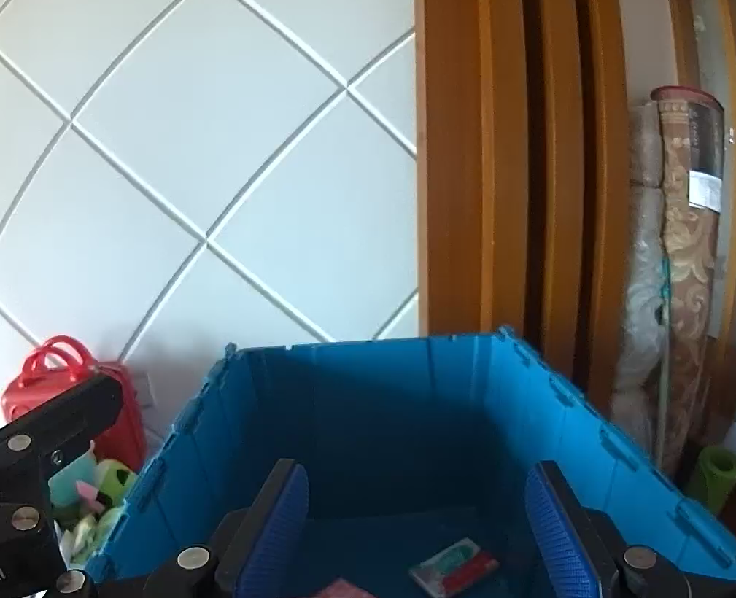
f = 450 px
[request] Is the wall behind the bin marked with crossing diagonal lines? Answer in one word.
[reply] Yes
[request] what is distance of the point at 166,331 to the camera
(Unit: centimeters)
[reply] 88.7 cm
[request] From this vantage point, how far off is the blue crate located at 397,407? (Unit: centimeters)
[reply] 64.0 cm
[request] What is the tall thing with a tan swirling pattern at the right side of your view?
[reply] It is a rolled-up length of patterned material standing upright.
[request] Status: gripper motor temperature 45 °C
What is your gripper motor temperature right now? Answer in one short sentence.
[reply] My gripper motor temperature is 45 °C.
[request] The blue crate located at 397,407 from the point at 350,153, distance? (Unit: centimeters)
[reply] 53.6 cm
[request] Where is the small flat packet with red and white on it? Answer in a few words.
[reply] Inside the blue bin
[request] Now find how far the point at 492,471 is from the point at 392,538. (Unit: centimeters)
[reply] 18.4 cm
